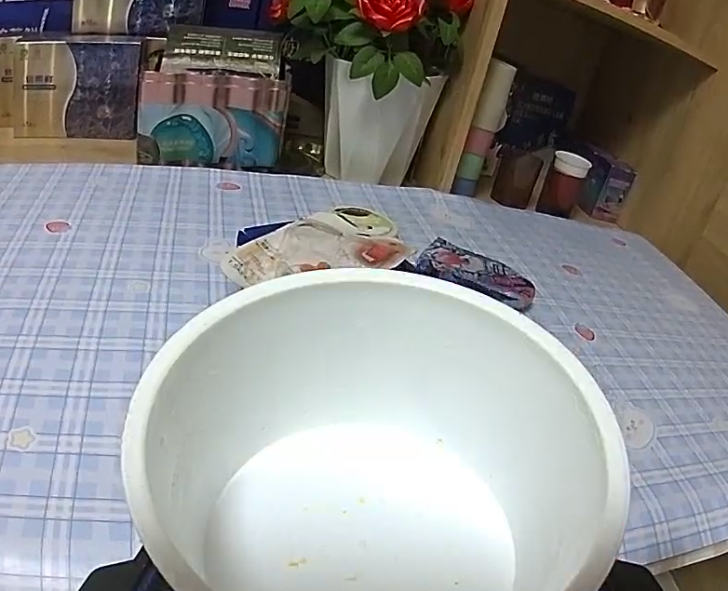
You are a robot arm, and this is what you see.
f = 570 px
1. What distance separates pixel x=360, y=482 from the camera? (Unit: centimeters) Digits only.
13.2
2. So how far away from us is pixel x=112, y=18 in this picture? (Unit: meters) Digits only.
0.770
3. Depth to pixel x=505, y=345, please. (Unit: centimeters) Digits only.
12.4
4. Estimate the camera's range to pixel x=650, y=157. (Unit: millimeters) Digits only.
959
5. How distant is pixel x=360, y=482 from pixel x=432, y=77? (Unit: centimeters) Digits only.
72.3
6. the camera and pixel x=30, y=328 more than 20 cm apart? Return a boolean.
True
